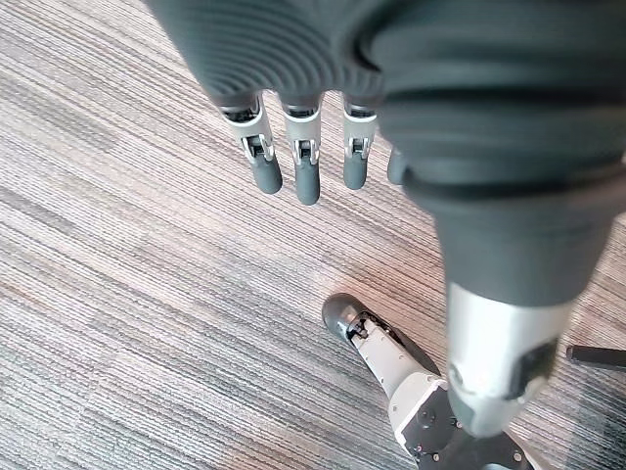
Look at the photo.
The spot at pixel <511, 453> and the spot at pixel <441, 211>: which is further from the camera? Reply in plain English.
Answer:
Depth comparison of the spot at pixel <511, 453> and the spot at pixel <441, 211>: the farther is the spot at pixel <511, 453>.
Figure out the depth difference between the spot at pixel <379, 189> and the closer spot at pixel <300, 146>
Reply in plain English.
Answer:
The depth of the spot at pixel <379, 189> exceeds that of the spot at pixel <300, 146> by 0.296 m.
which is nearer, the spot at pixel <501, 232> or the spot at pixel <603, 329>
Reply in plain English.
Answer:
Between the spot at pixel <501, 232> and the spot at pixel <603, 329>, the one closer to the camera is the spot at pixel <501, 232>.
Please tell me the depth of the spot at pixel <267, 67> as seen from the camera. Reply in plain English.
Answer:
Relative to the camera, the spot at pixel <267, 67> sits at a depth of 0.070 m.
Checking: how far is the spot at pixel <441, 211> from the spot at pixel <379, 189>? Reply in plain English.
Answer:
The real-world distance between the spot at pixel <441, 211> and the spot at pixel <379, 189> is approximately 0.399 m.
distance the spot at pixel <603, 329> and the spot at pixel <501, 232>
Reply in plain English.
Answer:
Straight-line distance, the spot at pixel <603, 329> to the spot at pixel <501, 232>: 0.588 m.
